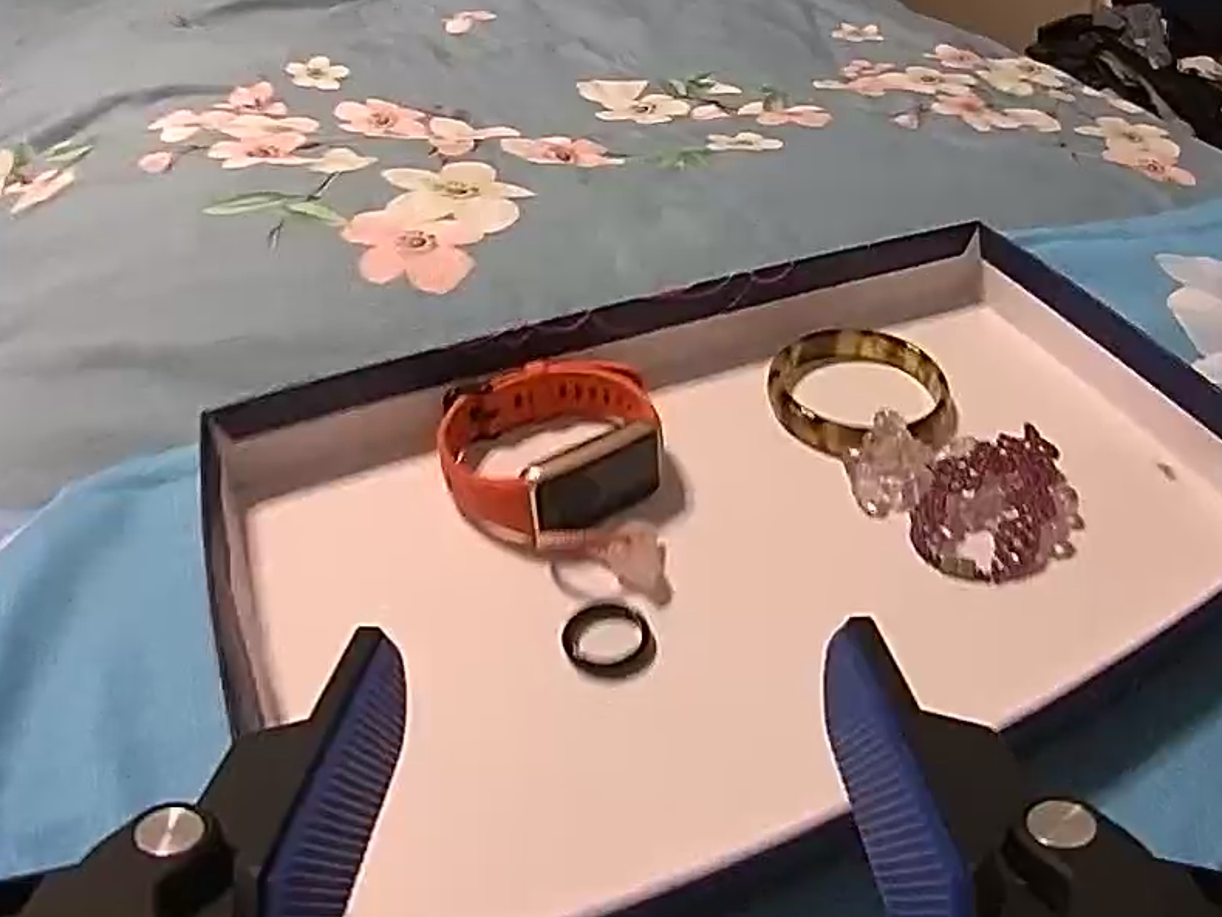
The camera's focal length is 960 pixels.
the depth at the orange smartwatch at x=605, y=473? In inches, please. About 10.4 in from the camera.
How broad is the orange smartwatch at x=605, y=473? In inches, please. That'd be about 2.5 in.
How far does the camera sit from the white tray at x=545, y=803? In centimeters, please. 20.2 cm from the camera.
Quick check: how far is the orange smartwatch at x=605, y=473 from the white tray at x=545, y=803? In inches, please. About 3.8 in apart.
